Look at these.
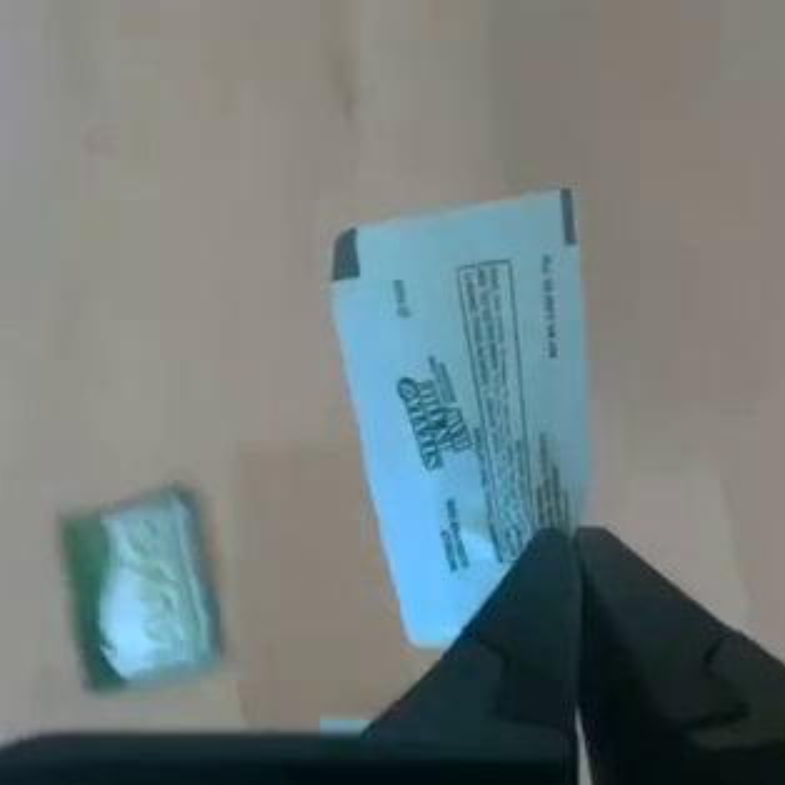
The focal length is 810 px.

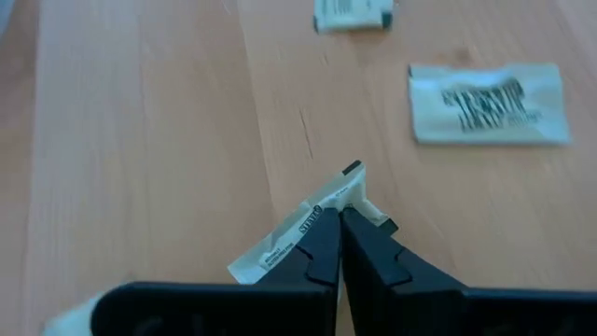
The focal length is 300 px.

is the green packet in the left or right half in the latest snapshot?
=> right
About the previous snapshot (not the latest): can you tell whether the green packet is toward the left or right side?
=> left
